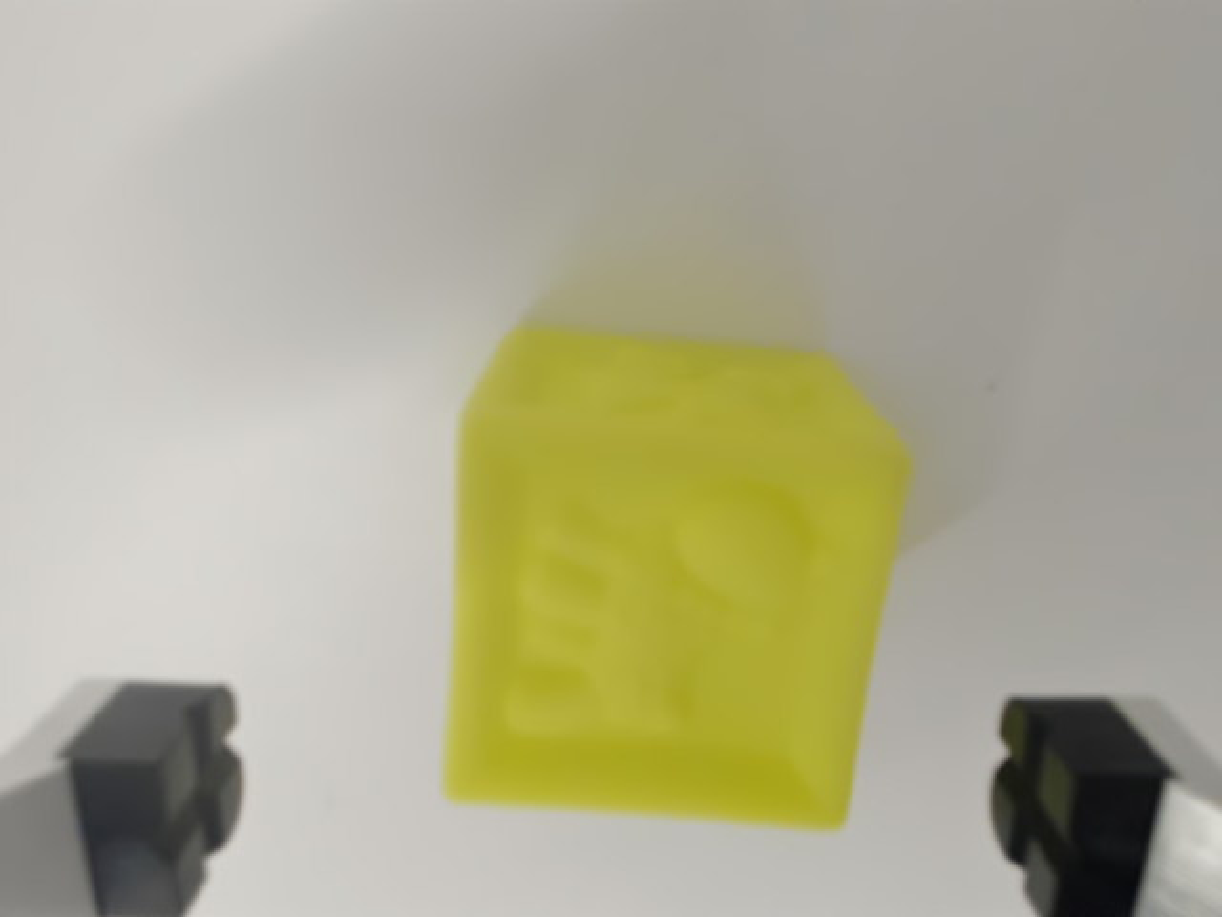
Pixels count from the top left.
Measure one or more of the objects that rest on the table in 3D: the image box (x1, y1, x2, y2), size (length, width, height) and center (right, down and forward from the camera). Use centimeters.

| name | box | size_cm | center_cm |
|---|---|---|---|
| yellow rubber block | [447, 327, 909, 827] | [5.4, 5.2, 5.5] | [0.7, 1.3, 14.3] |

